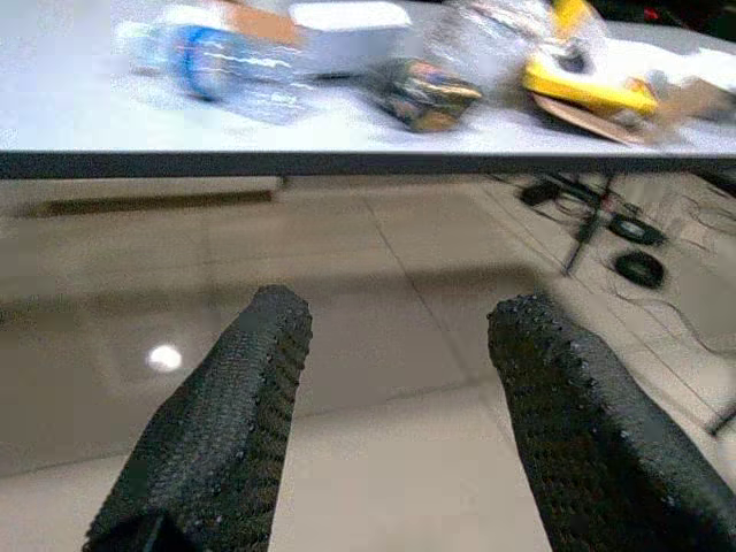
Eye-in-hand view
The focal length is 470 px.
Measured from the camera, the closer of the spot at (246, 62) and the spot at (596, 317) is the spot at (246, 62).
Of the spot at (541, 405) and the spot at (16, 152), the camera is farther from the spot at (16, 152).
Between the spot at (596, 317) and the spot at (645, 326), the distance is 13.0 cm.
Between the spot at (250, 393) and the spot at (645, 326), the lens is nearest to the spot at (250, 393).
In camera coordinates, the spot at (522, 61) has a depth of 38.2 cm.
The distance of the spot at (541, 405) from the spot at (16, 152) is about 29.3 cm.
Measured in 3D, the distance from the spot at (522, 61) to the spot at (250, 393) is 39.7 cm.
